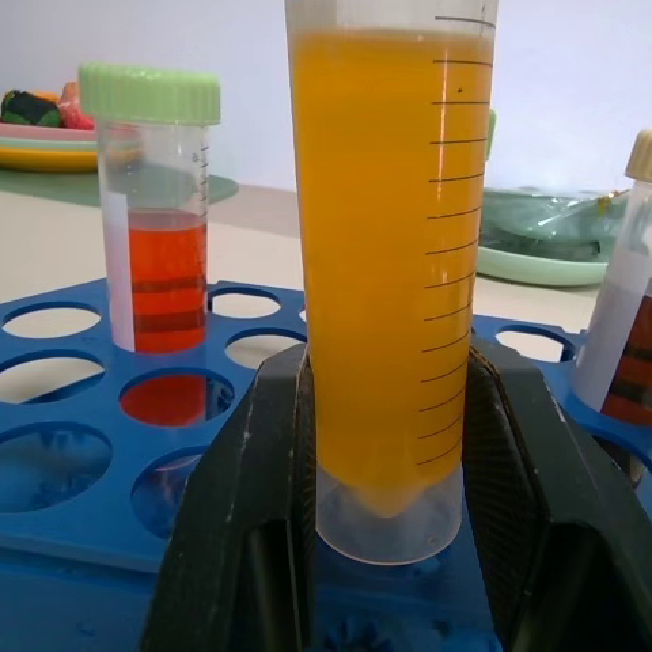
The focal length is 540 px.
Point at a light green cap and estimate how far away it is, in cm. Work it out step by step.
Location: (124, 94)
Opposite edges: (80, 90), (218, 99)
Span in the image = √((218 - 80)² + (99 - 90)²) = 138 px
Physical span ≈ 3.6 cm
Distance = focal length · physical span / span in the image = 540 · 3.6 / 138 = 14.1 cm
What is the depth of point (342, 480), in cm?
8.7
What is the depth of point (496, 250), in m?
0.426
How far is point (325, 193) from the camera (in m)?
0.074
